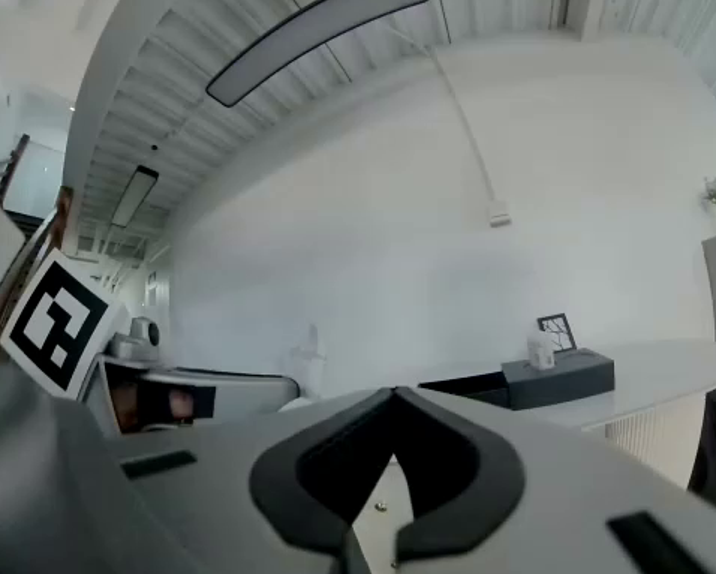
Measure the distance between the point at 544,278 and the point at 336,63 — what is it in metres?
1.709

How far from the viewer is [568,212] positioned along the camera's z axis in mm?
642

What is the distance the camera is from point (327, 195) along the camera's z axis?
3.888ft

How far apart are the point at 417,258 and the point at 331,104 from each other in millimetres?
1231

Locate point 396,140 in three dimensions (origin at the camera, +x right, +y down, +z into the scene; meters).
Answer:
(0.180, -0.759, 1.019)

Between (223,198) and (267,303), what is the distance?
3.503 feet

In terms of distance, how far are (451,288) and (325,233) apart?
0.691 m

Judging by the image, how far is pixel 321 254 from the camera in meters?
1.171

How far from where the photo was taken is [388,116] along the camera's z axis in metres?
1.051

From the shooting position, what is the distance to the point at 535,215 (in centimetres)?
70.9

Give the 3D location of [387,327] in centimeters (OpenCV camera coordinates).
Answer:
(12.6, 17.9, 98.0)

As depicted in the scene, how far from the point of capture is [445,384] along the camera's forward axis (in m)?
0.561

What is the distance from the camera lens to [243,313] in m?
1.419

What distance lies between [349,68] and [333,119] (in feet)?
1.310

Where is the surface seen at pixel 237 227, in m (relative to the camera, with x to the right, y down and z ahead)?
(-0.881, -0.419, 1.541)

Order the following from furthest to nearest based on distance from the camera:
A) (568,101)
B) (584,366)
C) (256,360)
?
(256,360)
(568,101)
(584,366)

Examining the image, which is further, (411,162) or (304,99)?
(304,99)

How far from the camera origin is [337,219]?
3.744ft

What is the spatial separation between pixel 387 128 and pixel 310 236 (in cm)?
72.4

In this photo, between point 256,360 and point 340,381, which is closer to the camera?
point 340,381

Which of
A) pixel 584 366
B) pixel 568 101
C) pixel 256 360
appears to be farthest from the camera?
pixel 256 360

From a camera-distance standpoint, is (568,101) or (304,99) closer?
(568,101)

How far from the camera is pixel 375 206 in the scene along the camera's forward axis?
1.045 m
